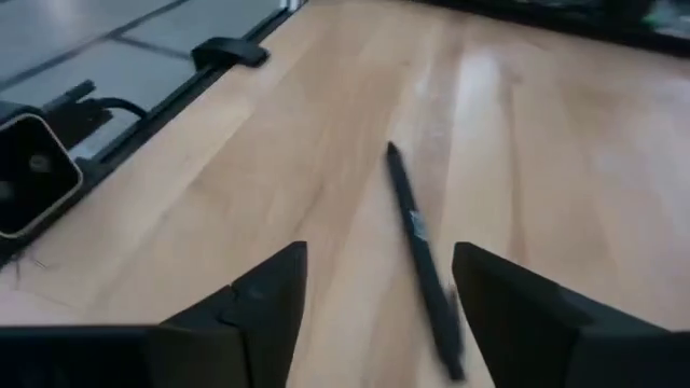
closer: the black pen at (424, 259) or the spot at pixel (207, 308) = The spot at pixel (207, 308)
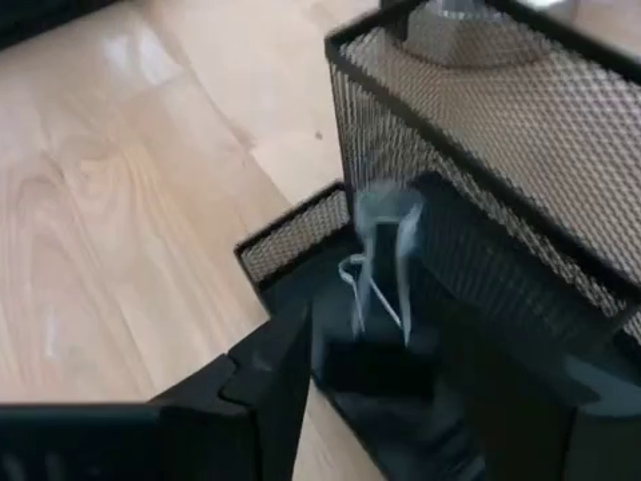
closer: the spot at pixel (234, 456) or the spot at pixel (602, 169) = The spot at pixel (234, 456)
